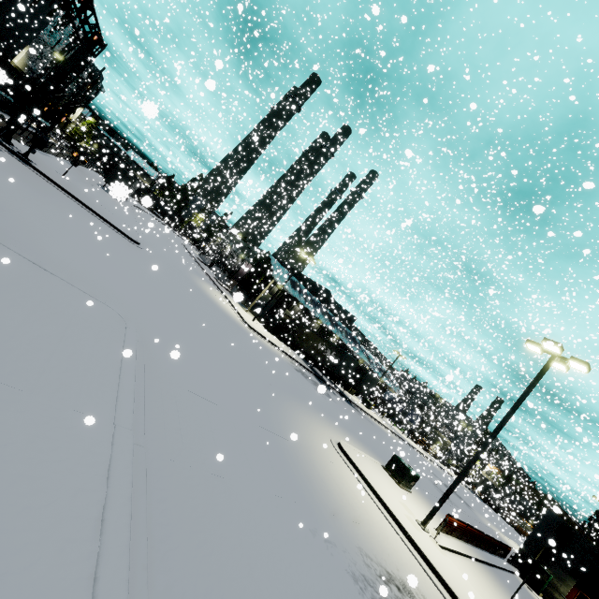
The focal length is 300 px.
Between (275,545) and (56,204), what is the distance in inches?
739

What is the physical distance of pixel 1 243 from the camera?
24.5 ft

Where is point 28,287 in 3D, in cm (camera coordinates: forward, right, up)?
(671, -607, 26)

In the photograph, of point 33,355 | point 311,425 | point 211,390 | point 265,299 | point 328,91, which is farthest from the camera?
point 265,299

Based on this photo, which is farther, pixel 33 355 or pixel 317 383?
pixel 317 383

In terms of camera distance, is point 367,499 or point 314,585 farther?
point 367,499

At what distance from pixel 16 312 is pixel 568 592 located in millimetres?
33638

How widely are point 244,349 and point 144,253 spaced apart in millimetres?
11036

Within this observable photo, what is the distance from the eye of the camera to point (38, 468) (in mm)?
3582

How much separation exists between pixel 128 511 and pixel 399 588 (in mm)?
7969

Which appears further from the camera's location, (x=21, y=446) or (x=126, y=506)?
(x=126, y=506)

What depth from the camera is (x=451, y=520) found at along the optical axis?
14.9 metres

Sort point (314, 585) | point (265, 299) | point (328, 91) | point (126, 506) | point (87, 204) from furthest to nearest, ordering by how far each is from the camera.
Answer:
1. point (265, 299)
2. point (87, 204)
3. point (328, 91)
4. point (314, 585)
5. point (126, 506)

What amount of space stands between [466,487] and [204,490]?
254 feet

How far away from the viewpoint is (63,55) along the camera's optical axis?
160 feet

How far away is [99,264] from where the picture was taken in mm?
12664

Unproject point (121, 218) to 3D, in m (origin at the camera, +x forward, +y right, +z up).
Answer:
(27.03, -16.09, 7.31)

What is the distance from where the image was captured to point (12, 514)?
302 cm

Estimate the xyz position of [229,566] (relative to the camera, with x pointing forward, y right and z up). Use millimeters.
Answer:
(4699, -1094, -4193)

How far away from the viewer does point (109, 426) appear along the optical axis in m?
4.97

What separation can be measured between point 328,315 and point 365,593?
4157 cm

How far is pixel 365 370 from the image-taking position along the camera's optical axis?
1441 inches

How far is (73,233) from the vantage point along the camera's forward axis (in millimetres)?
13695
